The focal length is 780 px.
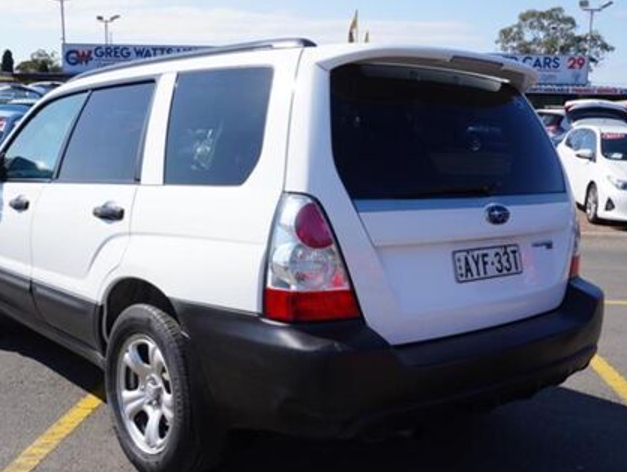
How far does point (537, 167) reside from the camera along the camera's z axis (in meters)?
3.67

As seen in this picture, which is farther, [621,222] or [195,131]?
[621,222]

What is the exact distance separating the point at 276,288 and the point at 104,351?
4.68 feet

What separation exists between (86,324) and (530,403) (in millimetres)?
2527

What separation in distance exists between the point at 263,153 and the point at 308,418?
3.32 ft

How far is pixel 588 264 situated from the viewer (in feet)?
31.0

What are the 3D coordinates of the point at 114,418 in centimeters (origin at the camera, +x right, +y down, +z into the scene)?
(-94, 86, 367)

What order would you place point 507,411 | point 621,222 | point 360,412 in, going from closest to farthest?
point 360,412 < point 507,411 < point 621,222

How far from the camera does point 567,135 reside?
48.3 feet

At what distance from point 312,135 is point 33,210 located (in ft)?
7.03

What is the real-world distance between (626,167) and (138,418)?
34.8 ft

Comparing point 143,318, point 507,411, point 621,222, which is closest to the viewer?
point 143,318

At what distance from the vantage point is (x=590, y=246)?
433 inches

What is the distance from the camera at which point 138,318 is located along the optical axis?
3.37m

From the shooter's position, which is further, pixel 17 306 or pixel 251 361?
pixel 17 306

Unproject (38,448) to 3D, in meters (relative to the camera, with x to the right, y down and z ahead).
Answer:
(-1.35, 1.05, 3.82)

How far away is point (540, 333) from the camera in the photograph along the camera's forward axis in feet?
10.8

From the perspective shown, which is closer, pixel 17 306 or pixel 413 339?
pixel 413 339

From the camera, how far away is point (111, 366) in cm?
364

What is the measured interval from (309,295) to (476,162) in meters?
1.04

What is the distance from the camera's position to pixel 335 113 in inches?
118

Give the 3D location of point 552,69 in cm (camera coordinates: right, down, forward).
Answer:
(1343, -933, 4444)

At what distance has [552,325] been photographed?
11.1 feet
